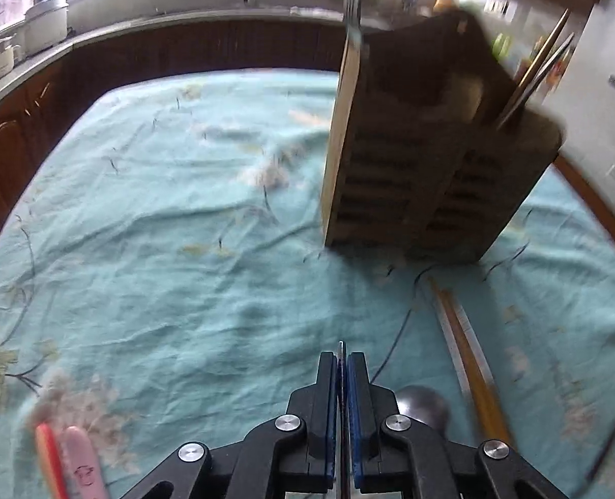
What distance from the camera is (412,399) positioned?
161 mm

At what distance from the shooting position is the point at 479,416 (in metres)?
0.153

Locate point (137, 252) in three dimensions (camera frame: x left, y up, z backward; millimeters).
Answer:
(125, 0, -216)

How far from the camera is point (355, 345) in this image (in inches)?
7.19

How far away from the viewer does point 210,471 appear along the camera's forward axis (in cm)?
6.2

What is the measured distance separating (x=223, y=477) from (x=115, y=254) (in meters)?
0.201

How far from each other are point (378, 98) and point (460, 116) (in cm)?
4.5

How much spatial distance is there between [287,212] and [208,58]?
108.9 centimetres

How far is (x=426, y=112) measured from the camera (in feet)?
0.497

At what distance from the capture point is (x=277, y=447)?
6.8 cm

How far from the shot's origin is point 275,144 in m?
0.329

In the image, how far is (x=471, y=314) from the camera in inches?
8.18

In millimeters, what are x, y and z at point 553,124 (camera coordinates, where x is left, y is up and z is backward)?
(-146, 82, -145)

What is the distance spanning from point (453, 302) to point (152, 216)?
9.51 inches

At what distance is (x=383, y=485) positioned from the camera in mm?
62

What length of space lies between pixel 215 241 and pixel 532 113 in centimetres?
22.5

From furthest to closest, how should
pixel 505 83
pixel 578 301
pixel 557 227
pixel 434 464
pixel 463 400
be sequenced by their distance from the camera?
pixel 557 227 → pixel 578 301 → pixel 463 400 → pixel 505 83 → pixel 434 464

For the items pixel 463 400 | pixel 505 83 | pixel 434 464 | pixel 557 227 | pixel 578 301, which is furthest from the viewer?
pixel 557 227

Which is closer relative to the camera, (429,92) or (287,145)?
(429,92)

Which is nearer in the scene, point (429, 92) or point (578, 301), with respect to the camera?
point (429, 92)

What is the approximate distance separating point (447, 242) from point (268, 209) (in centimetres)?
14.3

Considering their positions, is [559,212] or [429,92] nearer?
[429,92]

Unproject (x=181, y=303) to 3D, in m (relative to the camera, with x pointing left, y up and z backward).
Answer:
(0.079, -0.032, -0.191)
